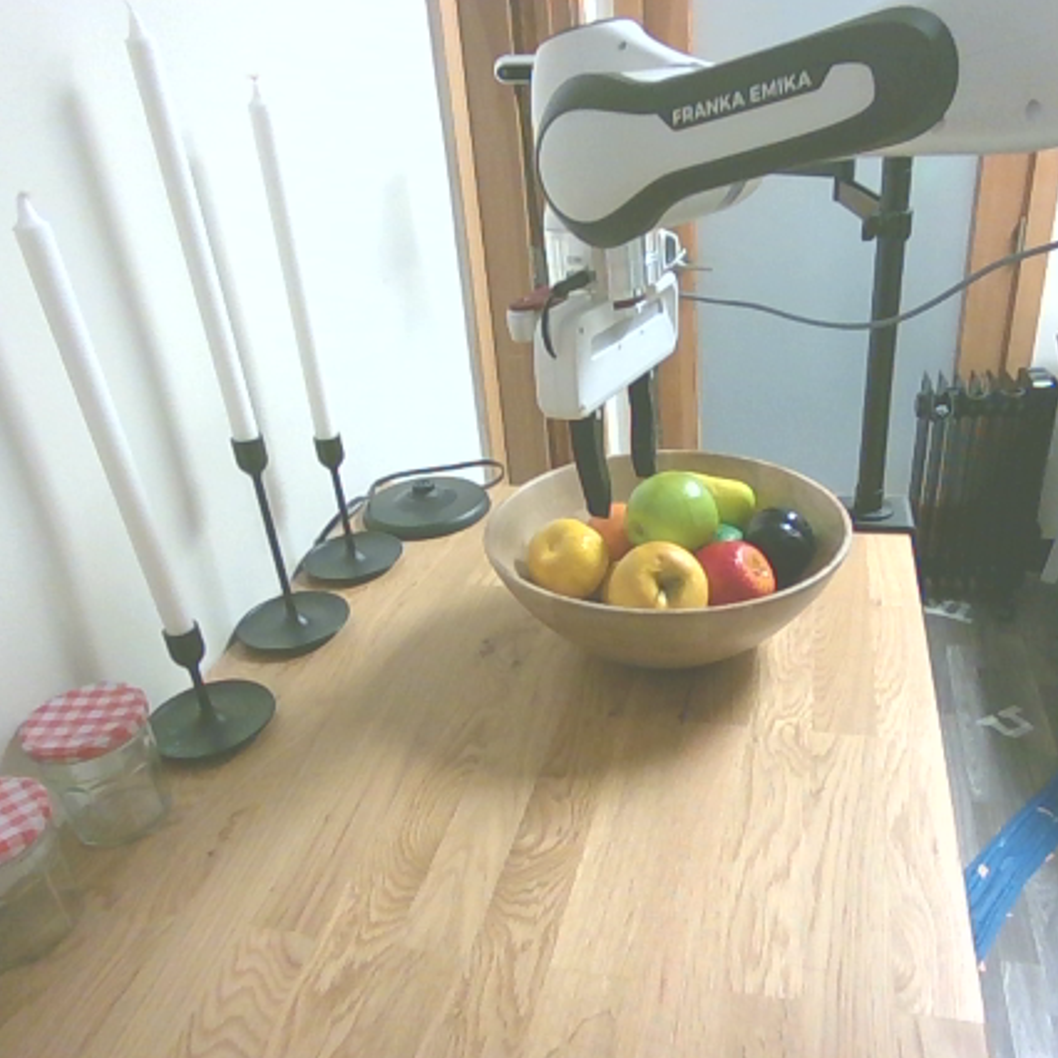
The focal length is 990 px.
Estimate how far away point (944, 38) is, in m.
0.475
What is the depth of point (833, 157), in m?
0.522
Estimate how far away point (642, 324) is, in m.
0.793
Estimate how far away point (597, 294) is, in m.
0.728
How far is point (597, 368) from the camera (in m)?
0.733
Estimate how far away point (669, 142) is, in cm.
55.3
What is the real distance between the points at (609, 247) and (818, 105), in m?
0.155
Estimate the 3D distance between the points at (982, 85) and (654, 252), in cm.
28.8
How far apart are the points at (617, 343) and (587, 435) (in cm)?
7.3
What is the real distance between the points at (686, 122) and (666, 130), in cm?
1.3
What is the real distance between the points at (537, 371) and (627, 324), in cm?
10.3
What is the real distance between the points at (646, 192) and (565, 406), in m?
0.181
